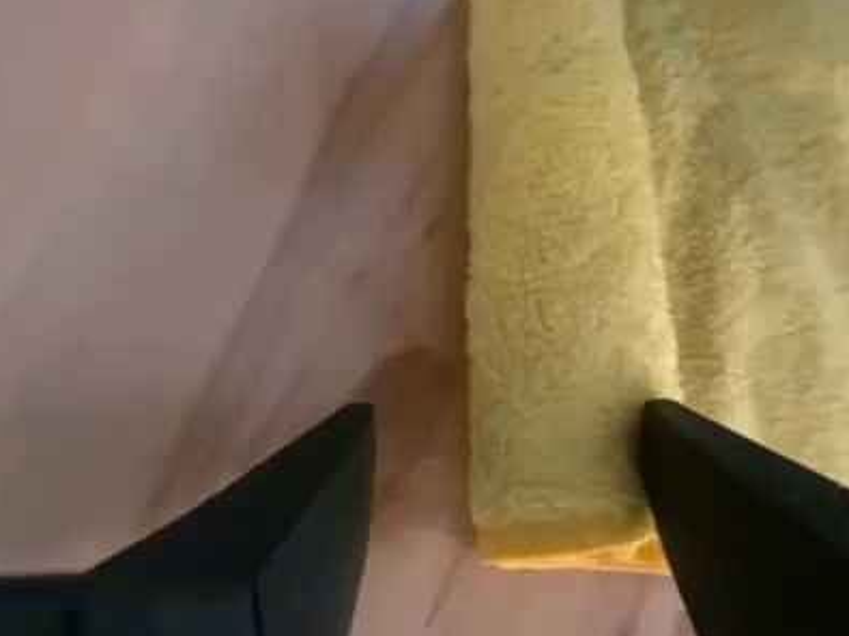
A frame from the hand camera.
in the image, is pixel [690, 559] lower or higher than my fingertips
Lower

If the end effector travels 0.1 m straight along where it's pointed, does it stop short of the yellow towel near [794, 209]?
No

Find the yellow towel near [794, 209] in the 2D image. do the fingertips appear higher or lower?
Lower

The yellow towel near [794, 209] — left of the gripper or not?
No

